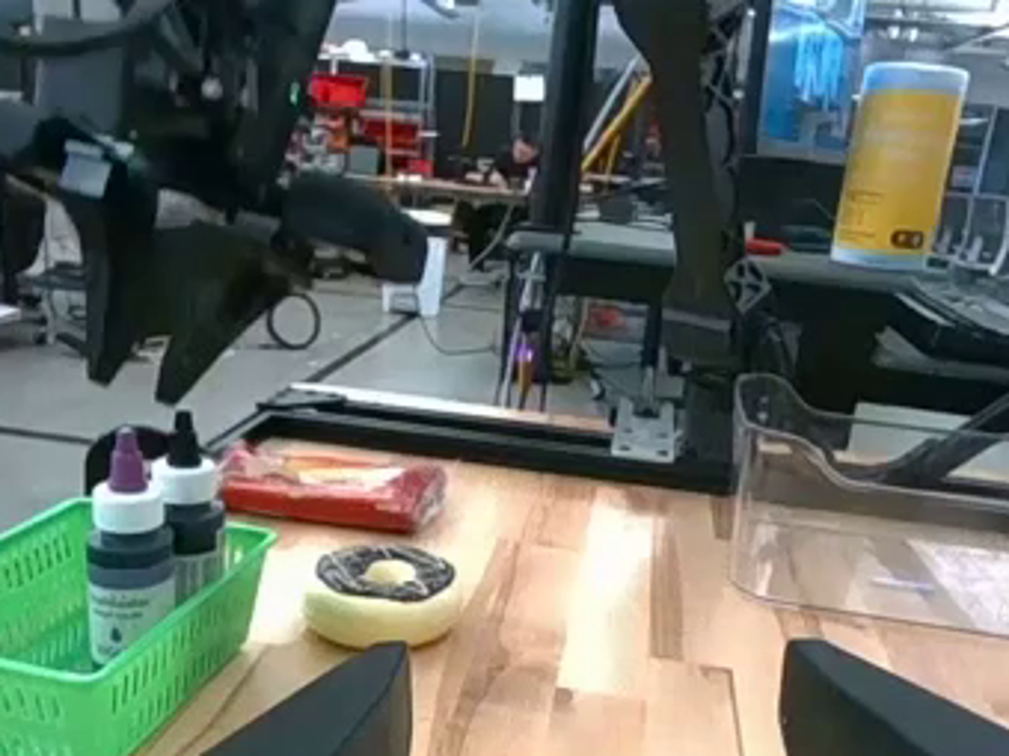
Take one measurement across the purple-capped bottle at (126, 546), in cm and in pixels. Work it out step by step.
Physical size: about 3.2 cm
Edge pixels: (86, 548), (169, 544)
Size in pixels = sqrt((169 - 86)^2 + (548 - 544)^2) = 83 px
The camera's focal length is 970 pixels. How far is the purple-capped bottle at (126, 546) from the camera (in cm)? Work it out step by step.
Depth = focal length * physical size / size in pixels = 970 * 3.2 / 83 = 37.4 cm
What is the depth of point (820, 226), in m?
1.269
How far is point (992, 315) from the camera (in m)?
1.120
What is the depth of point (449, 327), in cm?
528.7
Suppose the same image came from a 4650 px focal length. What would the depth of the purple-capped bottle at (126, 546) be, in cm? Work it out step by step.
Depth = focal length * physical size / size in pixels = 4650 * 3.2 / 83 = 179.3 cm
